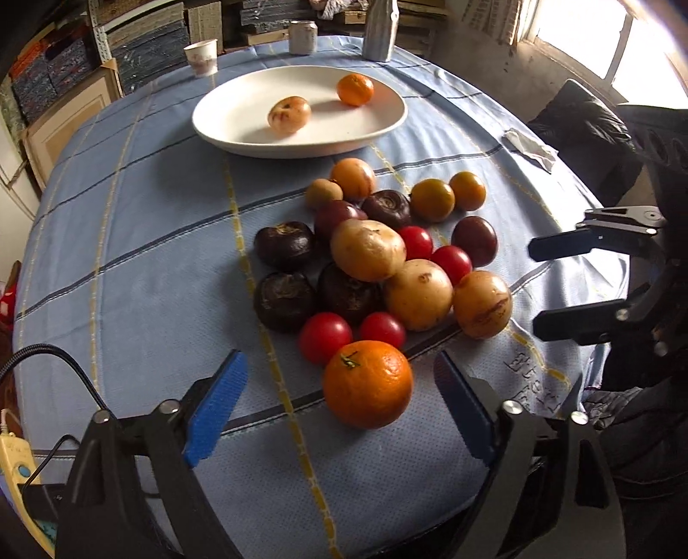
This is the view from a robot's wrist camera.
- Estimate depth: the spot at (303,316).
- 157 mm
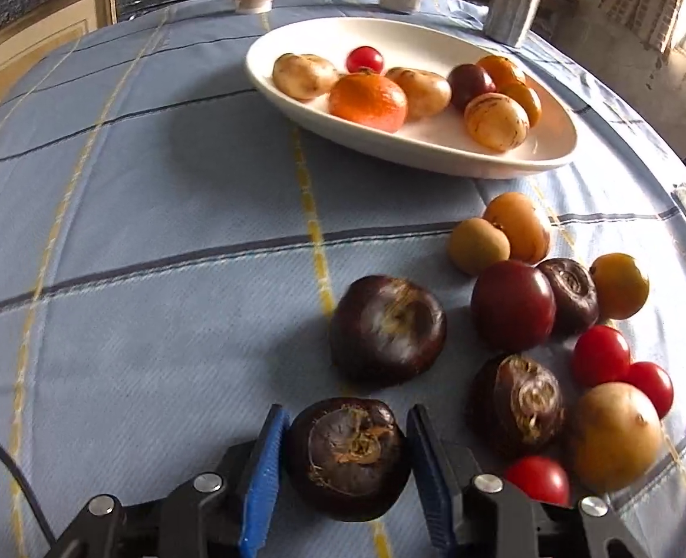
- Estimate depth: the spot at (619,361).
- 125 mm
